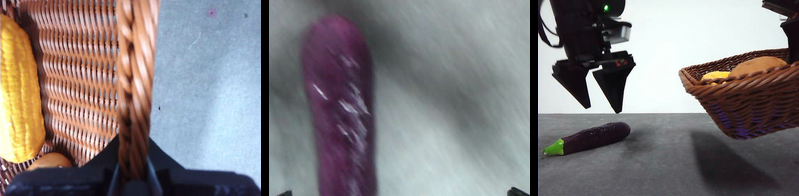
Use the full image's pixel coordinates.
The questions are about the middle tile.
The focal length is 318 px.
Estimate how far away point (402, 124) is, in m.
0.211
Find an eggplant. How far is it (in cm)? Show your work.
Location: (343, 170)
Endpoints: (317, 161), (374, 155)
Apparent size = sqrt((374 - 317)^2 + (161 - 155)^2) = 57 px
True size ≈ 3.3 cm
Distance from the camera = focal length * true size / apparent size = 318 * 3.3 / 57 = 18.4 cm
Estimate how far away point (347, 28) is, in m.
0.181
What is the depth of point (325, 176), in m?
0.180
